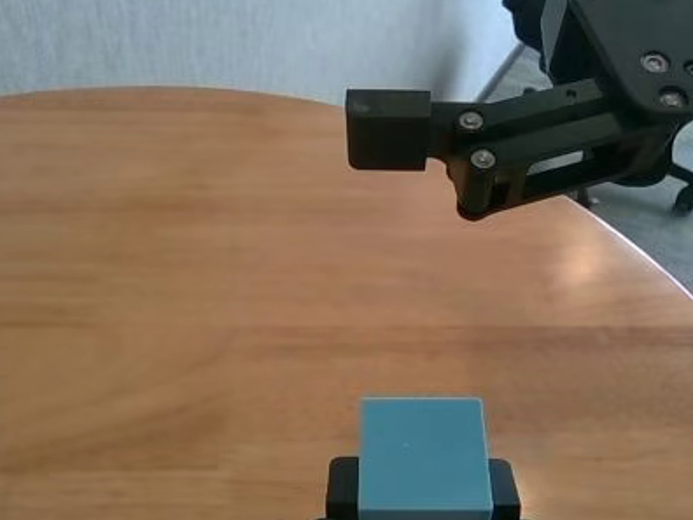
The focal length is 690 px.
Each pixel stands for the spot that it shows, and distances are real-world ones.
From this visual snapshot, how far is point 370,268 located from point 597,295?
0.115m

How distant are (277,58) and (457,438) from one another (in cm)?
83.6

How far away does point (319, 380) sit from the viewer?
29.0cm

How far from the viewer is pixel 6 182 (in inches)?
15.38

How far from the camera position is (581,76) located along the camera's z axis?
0.532ft

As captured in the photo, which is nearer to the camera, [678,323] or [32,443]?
[32,443]

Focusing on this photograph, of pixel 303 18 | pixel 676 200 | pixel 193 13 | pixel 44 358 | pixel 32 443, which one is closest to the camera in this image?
pixel 32 443

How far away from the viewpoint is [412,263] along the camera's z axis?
0.353m

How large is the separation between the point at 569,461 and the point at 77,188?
29.4 centimetres

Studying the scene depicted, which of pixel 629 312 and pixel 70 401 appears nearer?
pixel 70 401

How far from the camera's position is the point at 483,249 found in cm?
36.4

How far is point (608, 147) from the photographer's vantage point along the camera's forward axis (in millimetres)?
149

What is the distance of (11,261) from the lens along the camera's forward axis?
340mm

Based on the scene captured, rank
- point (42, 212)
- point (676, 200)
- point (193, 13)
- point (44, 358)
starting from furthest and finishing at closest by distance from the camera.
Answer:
point (676, 200)
point (193, 13)
point (42, 212)
point (44, 358)

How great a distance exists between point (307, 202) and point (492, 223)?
104 mm

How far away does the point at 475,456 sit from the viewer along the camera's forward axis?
0.159m

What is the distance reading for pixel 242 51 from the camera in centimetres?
85.1

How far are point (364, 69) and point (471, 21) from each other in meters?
0.659

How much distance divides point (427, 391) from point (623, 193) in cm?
171.4

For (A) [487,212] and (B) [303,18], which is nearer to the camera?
(A) [487,212]

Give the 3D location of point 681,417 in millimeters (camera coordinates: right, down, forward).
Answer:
(143, 67, 281)

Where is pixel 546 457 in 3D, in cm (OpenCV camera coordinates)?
(7.9, 7.8, 26.3)

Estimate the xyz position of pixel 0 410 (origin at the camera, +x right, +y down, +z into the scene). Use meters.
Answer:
(-0.136, 0.059, 0.272)
